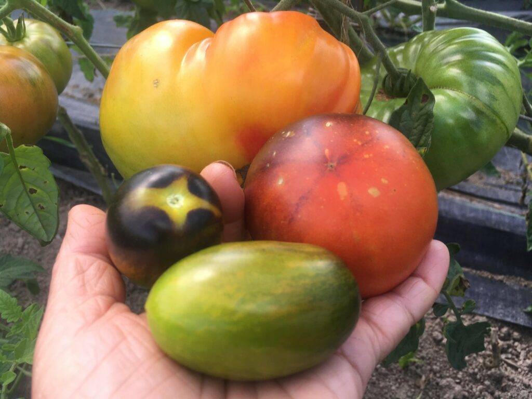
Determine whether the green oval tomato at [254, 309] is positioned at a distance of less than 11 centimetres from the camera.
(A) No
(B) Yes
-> A
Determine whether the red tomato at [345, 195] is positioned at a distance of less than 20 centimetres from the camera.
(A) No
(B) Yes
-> A
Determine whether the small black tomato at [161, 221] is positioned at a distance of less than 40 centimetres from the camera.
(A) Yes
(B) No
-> A
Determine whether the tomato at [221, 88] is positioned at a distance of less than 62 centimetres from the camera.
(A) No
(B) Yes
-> B
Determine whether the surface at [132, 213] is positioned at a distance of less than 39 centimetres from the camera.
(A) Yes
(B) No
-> A
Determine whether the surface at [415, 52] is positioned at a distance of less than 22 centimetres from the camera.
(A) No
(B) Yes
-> A
